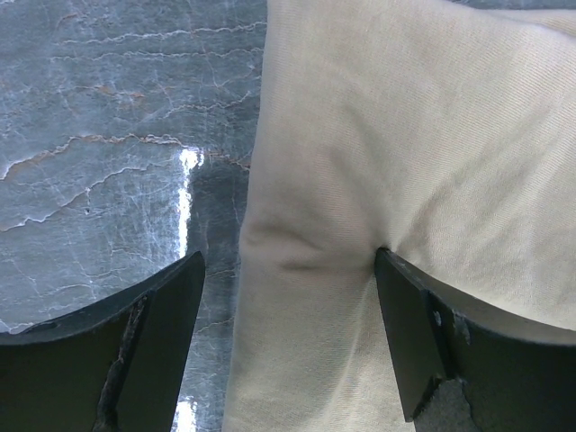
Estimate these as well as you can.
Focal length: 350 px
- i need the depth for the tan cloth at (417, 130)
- 136 mm.
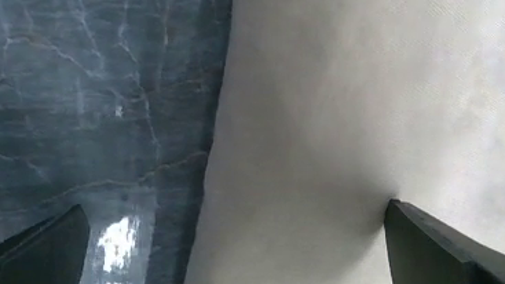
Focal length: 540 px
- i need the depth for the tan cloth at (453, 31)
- 150 mm.
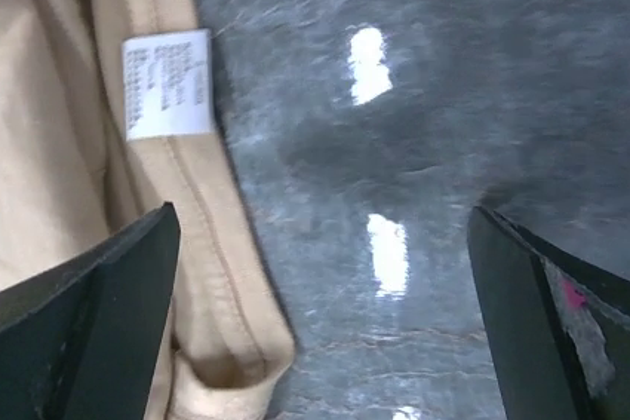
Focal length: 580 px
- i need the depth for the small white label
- 171 mm.
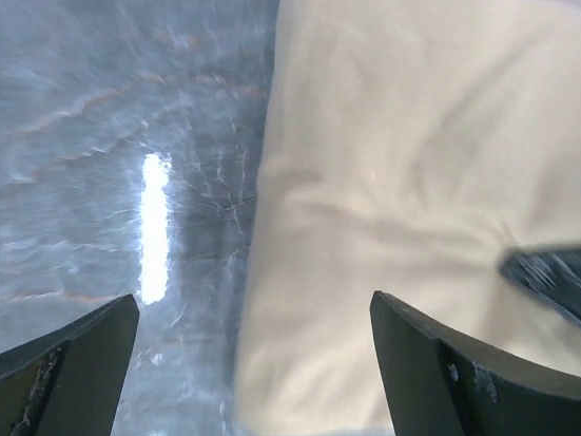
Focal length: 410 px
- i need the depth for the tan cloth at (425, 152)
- 208 mm.
